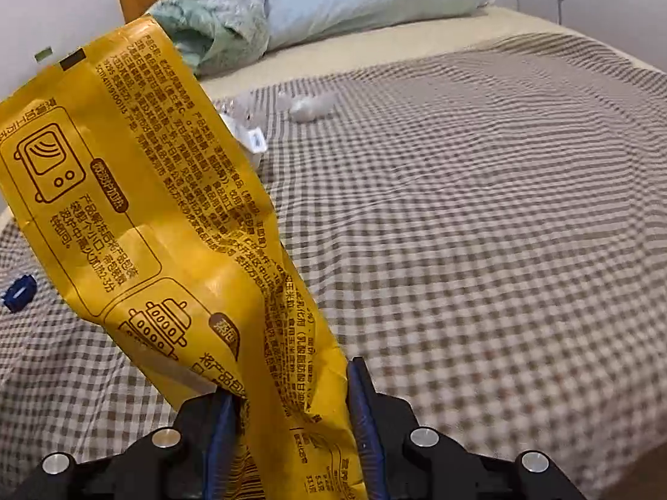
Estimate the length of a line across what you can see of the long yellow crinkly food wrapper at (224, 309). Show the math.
True size ≈ 5.4 cm
Endpoints: (134, 365), (295, 267)
Size in pixels = √((295 - 134)² + (365 - 267)²) = 188 px
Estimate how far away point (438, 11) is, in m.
1.023
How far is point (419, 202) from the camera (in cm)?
31.9
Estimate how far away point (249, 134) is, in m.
0.394
